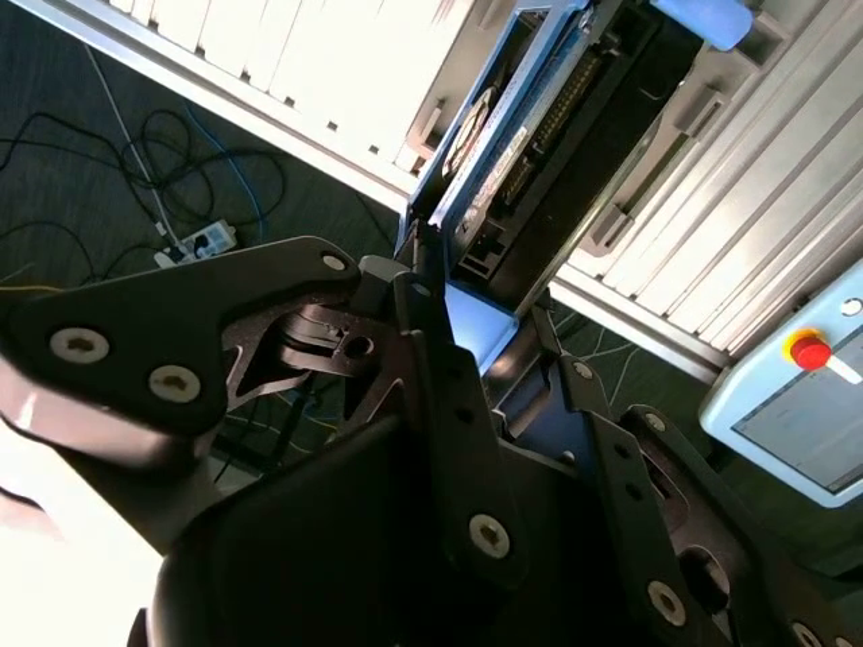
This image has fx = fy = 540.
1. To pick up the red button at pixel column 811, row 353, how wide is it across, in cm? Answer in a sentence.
From the image, the width of the red button at pixel column 811, row 353 is estimated at 3.1 centimetres.
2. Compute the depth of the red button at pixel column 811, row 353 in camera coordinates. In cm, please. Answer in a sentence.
From where the picture was taken, the red button at pixel column 811, row 353 is about 46.7 centimetres away.
